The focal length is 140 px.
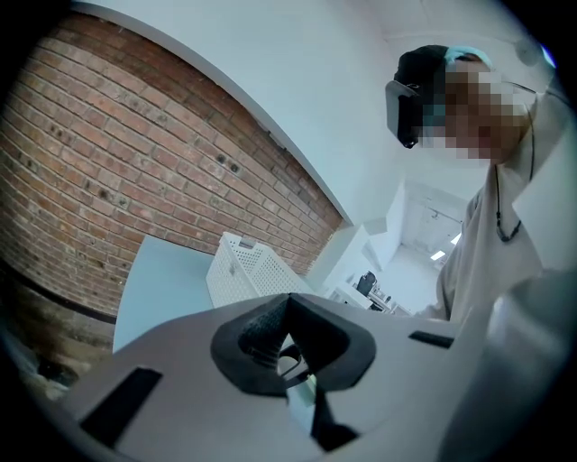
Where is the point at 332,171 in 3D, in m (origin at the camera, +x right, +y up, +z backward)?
(0.255, 0.335, -0.748)

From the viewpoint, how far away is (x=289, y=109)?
450 millimetres

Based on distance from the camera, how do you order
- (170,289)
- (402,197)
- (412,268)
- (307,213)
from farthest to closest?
(412,268)
(402,197)
(307,213)
(170,289)

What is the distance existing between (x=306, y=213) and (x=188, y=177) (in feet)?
2.454

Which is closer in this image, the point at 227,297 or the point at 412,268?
the point at 227,297

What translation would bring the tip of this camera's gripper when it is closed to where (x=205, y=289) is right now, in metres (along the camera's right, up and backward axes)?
(-0.323, -0.175, -0.326)

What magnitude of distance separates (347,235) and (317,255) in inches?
14.06

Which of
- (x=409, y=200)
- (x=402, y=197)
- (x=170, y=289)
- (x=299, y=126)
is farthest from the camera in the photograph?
(x=409, y=200)

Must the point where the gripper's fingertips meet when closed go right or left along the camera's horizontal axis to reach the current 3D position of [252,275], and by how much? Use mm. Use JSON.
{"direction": "left", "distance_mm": 188}

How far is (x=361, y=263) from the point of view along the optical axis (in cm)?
263.9

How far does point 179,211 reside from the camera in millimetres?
495

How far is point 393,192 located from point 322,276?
105.0 centimetres

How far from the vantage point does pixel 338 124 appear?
623 mm

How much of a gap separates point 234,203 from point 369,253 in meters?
2.714

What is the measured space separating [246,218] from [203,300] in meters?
0.446

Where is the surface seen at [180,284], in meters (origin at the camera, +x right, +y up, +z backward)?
(-0.374, -0.195, -0.376)

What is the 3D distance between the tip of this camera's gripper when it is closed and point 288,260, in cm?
98.5

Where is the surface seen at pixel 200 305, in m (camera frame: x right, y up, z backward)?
(-0.289, -0.253, -0.362)

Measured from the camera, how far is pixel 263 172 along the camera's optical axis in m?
0.655

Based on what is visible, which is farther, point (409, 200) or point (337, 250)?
point (409, 200)

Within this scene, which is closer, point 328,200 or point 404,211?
point 328,200

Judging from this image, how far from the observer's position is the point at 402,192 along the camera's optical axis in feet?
3.883

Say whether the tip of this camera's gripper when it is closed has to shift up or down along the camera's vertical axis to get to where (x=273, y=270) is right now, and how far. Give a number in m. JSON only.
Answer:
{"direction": "down", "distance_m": 0.134}

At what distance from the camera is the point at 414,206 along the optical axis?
2.652m

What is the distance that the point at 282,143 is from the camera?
1.954 feet

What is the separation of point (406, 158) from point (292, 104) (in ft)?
4.983

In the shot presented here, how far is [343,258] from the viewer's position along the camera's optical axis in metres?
1.241
